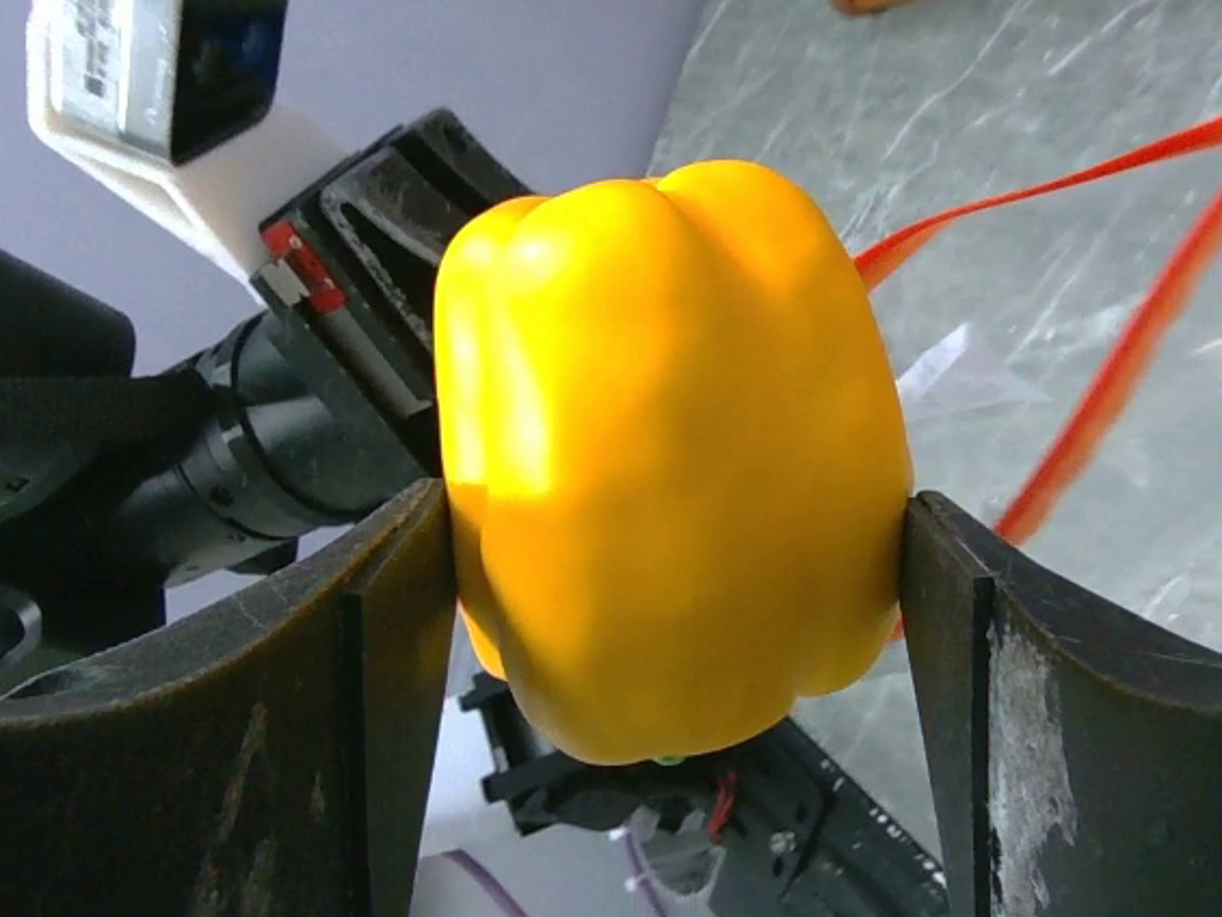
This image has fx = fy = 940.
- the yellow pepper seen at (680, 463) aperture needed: 65 mm.
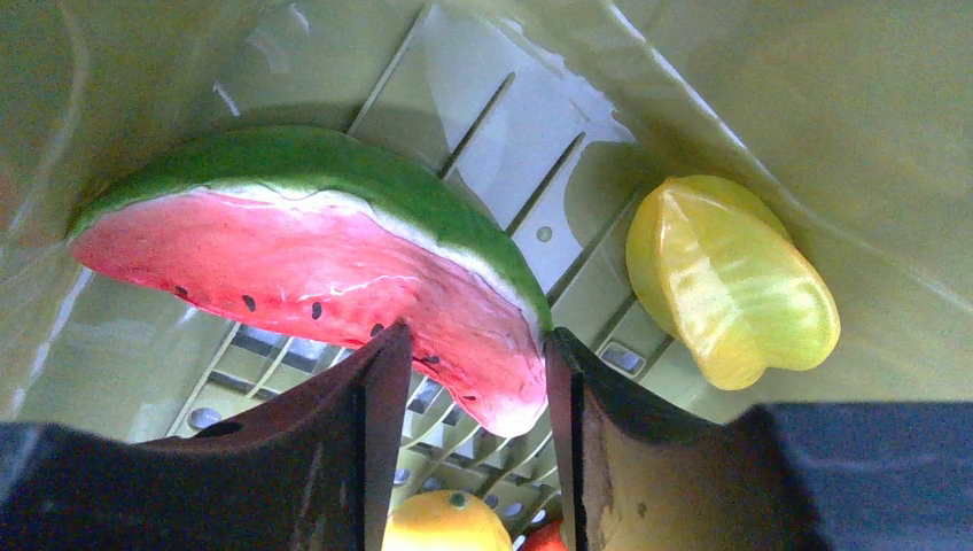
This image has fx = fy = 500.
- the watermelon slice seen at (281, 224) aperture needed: 56 mm.
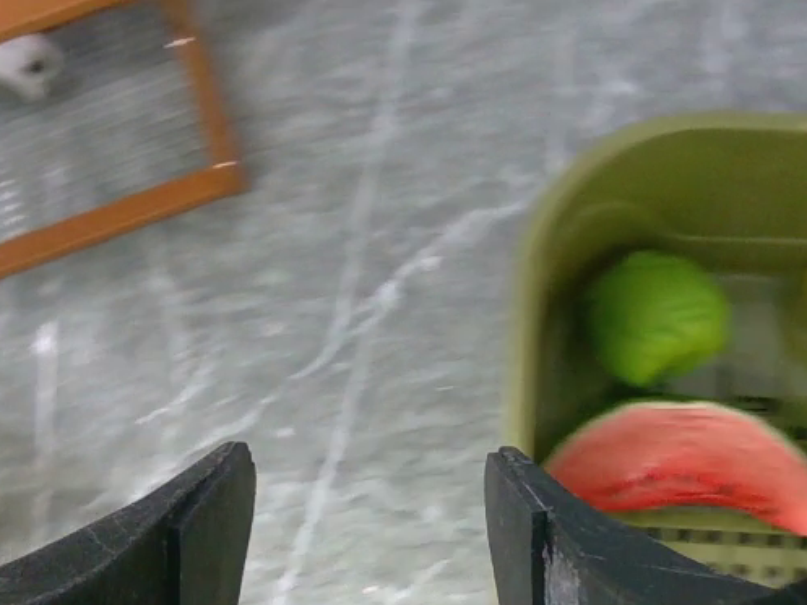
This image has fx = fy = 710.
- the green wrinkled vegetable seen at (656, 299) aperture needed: 66 mm.
